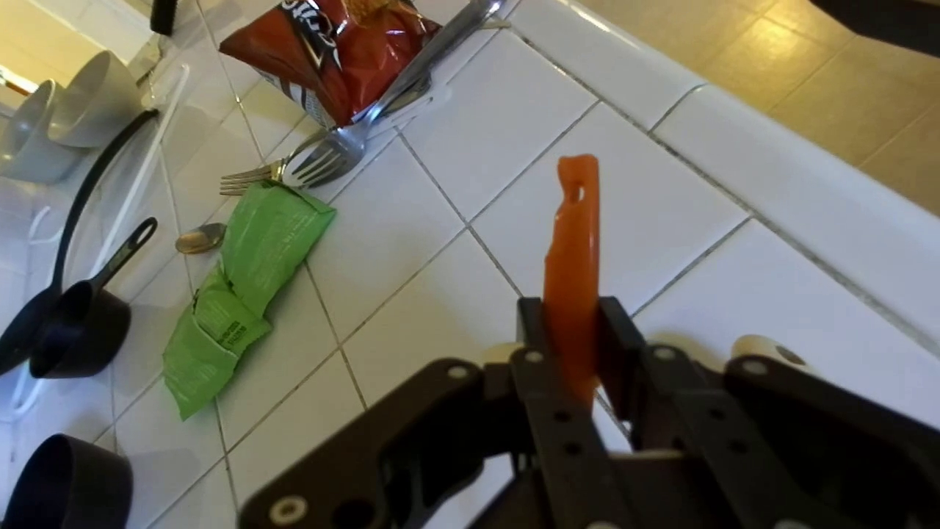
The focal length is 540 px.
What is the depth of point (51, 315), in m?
0.50
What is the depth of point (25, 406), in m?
0.54
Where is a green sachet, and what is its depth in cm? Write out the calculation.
Pixel: (279, 222)
Edge pixels: (177, 403), (295, 193)
Size in pixels = sqrt((295 - 177)**2 + (403 - 193)**2) = 241 px
Real size ~ 17.3 cm
Distance from the camera = focal length * real size / size in pixels = 540 * 17.3 / 241 = 38.8 cm
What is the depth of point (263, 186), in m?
0.42
